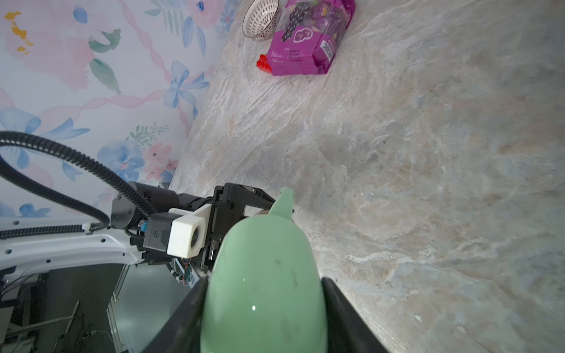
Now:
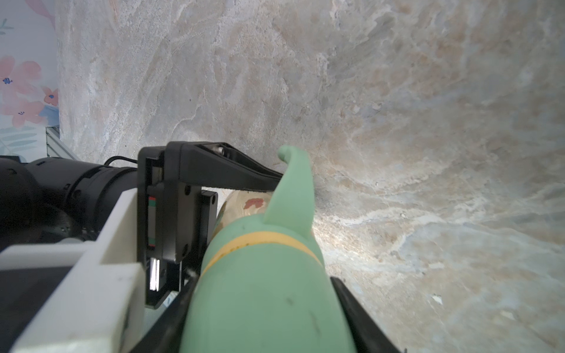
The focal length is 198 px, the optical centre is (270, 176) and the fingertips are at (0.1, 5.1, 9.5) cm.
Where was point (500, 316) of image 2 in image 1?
[457, 330]
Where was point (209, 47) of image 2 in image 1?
[283, 154]
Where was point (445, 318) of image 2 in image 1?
[424, 333]
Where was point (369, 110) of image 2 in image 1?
[368, 195]
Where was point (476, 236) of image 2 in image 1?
[433, 271]
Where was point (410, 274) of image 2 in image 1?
[399, 298]
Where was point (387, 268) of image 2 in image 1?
[384, 293]
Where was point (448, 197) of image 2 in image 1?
[414, 247]
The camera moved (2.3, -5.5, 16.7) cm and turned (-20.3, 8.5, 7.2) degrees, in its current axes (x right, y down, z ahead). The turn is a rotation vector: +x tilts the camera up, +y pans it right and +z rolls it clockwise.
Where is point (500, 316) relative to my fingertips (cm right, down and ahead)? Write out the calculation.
In image 1: (457, 330)
Lens distortion: small
Without the rotation = (457, 330) rotated by (20.3, -8.5, -7.2) degrees = (396, 213)
Parallax in x = 396 − 500 = -104 px
Pixels from centre = 396 − 270 = 126 px
Depth = (focal length × move right − pixels from centre × move ahead) / parallax = (198 × 2.3 − 126 × 16.7) / (-104) = (455.4 − 2104.2) / (-104) = -1648.8 / (-104) = 15.9 cm
Right of the camera ≈ 18.5 cm
Down from the camera ≈ 10.5 cm
From the fingertips = (right, down, depth) − fingertips = (18.5, 10.5, 15.9) − (0.1, 5.1, 9.5) = (18.4, 5.4, 6.4) cm
Between the fingers? no
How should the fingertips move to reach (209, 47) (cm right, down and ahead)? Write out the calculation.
In image 1: (283, 154)
Lens distortion: small
Without the rotation = (283, 154) rotated by (20.3, -8.5, -7.2) degrees = (245, 77)
Parallax in x = 245 − 209 = 36 px
Pixels from centre = 245 − 270 = -25 px
Depth = (focal length × move right − pixels from centre × move ahead) / parallax = (198 × 2.3 − (-25) × 16.7) / 36 = (455.4 − (-417.5)) / 36 = 872.9 / 36 = 24.2 cm
Right of the camera ≈ -7.4 cm
Down from the camera ≈ -14.7 cm
From the fingertips = (right, down, depth) − fingertips = (-7.4, -14.7, 24.2) − (0.1, 5.1, 9.5) = (-7.5, -19.8, 14.7) cm
Between the fingers? no
